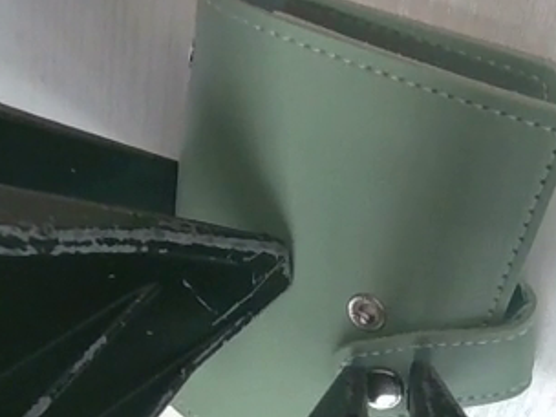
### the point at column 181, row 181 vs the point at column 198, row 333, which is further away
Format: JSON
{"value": "point at column 181, row 181"}

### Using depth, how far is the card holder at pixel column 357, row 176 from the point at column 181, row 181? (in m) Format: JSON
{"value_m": 0.044}

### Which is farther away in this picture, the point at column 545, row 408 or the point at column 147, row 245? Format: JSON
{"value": "point at column 545, row 408"}

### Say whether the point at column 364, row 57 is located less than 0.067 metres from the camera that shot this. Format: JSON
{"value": false}

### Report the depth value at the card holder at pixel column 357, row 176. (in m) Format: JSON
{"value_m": 0.138}

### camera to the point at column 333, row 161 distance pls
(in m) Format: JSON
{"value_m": 0.139}

